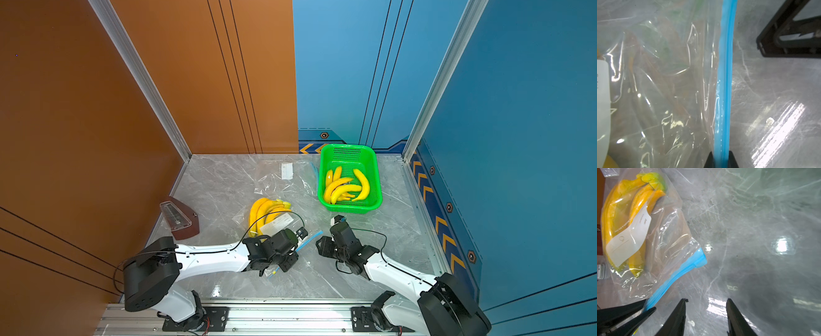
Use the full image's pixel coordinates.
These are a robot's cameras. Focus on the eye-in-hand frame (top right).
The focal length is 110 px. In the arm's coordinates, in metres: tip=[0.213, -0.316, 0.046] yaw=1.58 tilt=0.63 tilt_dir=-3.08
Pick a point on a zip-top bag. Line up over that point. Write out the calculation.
Zip-top bag: pixel (663, 80)
Spot straight below the gripper: (722, 156)
Error right in the picture: about -0.073 m
Error up in the picture: about 0.075 m
Picture right, in the arm's axes = (cos(yaw), sin(yaw)) = (cos(1.58), sin(1.58)) = (-0.009, 1.000)
Picture up, in the arm's axes = (-sin(yaw), cos(yaw)) = (-1.000, -0.009)
Move = error right * picture right + error up * picture up = -0.073 * (-0.009, 1.000) + 0.075 * (-1.000, -0.009) = (-0.074, -0.074) m
New position = tip + move = (0.213, -0.316) + (-0.074, -0.074) = (0.139, -0.390) m
Distance to move = sqrt((-0.074)^2 + (-0.074)^2) = 0.105 m
Lined up to begin with (within 0.02 m)? 0.105 >= 0.02, so no
